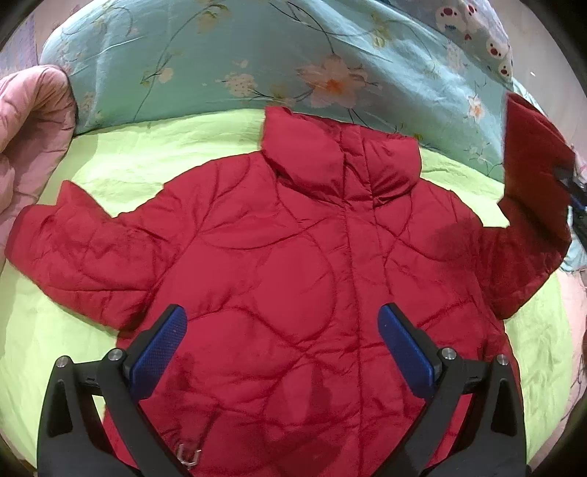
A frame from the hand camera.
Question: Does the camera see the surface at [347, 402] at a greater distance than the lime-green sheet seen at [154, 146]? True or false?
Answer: false

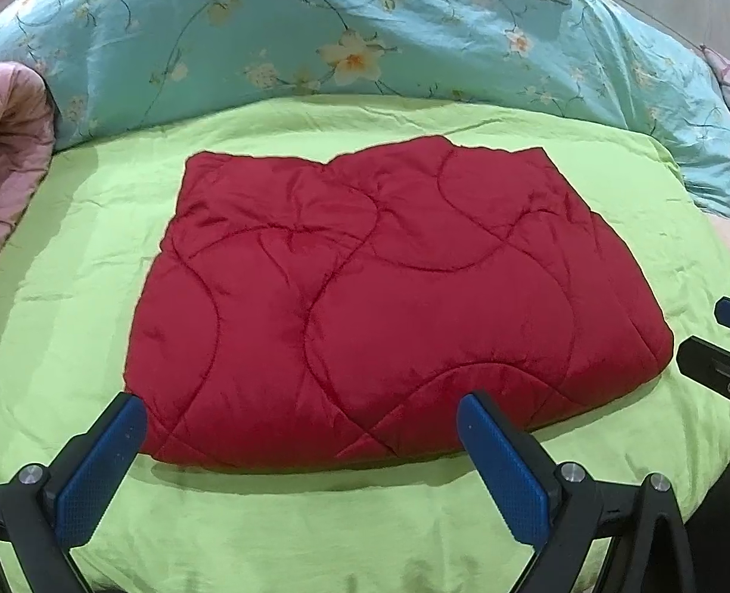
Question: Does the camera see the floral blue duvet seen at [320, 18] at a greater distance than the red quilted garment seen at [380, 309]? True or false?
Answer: true

